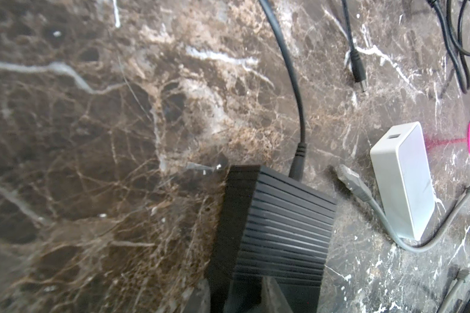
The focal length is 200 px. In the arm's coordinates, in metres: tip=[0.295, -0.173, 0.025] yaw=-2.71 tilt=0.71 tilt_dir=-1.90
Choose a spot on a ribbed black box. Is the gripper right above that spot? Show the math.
Ribbed black box: pixel (276, 219)
Spot straight below the gripper: (232, 292)
Gap right in the image ≈ 0.022 m
Gap up in the image ≈ 0.031 m
Image right, in the arm's axes = (cos(yaw), sin(yaw)) = (cos(-2.71), sin(-2.71)) = (-0.908, -0.418)
Image up, in the arm's axes = (-sin(yaw), cos(yaw)) = (0.418, -0.908)
Move = gap right × image right + gap up × image up = 0.022 × (-0.908, -0.418) + 0.031 × (0.418, -0.908) = (-0.007, -0.037) m
Target = tip + move = (0.295, -0.173) + (-0.007, -0.037) = (0.288, -0.210) m
Distance to move = √((-0.007)² + (-0.037)²) = 0.038 m
Lined up (within 0.02 m)? 0.038 ≥ 0.02, so no
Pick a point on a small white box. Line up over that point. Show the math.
Small white box: pixel (398, 154)
Spot straight below the gripper: (232, 292)
Gap right in the image ≈ 0.177 m
Gap up in the image ≈ 0.071 m
Image right, in the arm's axes = (cos(yaw), sin(yaw)) = (cos(-2.71), sin(-2.71)) = (-0.908, -0.418)
Image up, in the arm's axes = (-sin(yaw), cos(yaw)) = (0.418, -0.908)
Move = gap right × image right + gap up × image up = 0.177 × (-0.908, -0.418) + 0.071 × (0.418, -0.908) = (-0.131, -0.138) m
Target = tip + move = (0.295, -0.173) + (-0.131, -0.138) = (0.164, -0.311) m
Distance to move = √((-0.131)² + (-0.138)²) = 0.190 m
Lined up before the move (within 0.02 m)? 0.190 ≥ 0.02, so no
